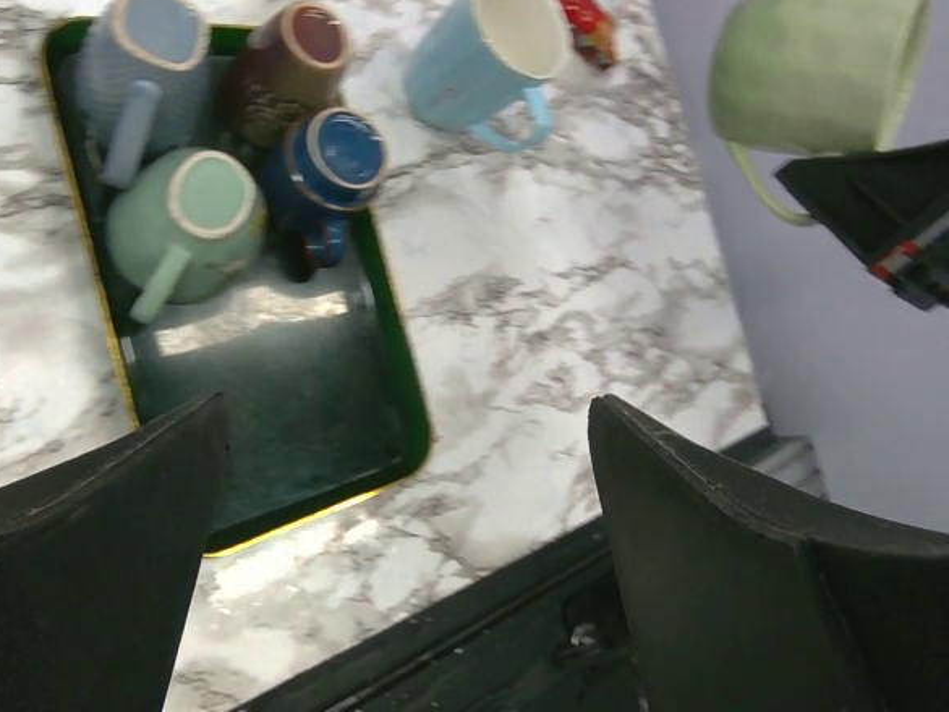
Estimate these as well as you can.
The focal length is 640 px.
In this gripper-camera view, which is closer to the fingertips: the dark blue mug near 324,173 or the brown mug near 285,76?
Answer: the dark blue mug
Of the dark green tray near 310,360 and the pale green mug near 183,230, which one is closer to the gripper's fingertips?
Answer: the pale green mug
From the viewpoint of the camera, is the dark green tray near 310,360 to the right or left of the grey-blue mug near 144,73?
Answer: right
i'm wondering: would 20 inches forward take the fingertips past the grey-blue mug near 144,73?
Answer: yes
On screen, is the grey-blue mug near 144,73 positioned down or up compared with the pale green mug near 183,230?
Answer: up
